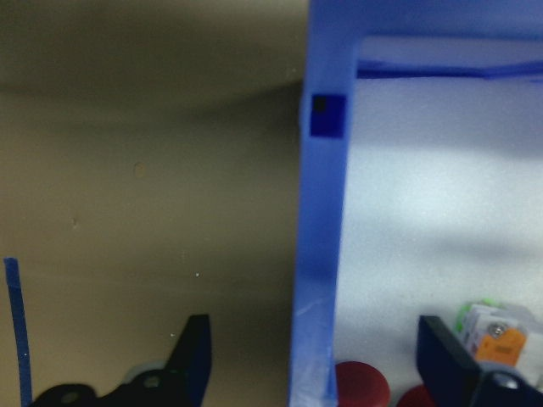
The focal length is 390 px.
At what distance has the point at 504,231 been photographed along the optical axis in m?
0.21

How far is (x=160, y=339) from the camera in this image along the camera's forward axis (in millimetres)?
275

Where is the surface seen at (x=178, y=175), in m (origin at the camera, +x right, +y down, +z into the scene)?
(-0.060, -0.018, 0.243)

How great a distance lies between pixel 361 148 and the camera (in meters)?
0.21

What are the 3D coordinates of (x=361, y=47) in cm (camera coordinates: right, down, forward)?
(2.1, -3.9, 9.7)

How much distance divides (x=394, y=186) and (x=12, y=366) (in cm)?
30.3

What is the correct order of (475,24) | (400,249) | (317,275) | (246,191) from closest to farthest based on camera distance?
(475,24), (317,275), (400,249), (246,191)

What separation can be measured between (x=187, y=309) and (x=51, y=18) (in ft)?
0.65

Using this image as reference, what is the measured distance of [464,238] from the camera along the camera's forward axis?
0.699ft

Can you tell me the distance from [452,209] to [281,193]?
97 millimetres

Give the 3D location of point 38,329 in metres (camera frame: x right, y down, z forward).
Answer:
(-0.170, 0.090, 0.282)

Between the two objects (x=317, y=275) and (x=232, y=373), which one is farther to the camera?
(x=232, y=373)

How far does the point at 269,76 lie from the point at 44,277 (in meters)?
0.20

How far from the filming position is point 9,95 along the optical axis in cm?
24.0

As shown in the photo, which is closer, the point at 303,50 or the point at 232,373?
the point at 303,50

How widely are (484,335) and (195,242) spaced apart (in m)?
0.17

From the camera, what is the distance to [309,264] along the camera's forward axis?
4.16 inches

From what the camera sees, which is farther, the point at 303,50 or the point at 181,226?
the point at 181,226

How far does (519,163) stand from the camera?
20.2cm

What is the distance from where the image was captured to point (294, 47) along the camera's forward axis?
22.0cm

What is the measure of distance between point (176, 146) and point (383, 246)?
0.14 metres

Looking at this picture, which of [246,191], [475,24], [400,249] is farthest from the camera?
[246,191]

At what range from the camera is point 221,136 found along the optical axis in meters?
0.23
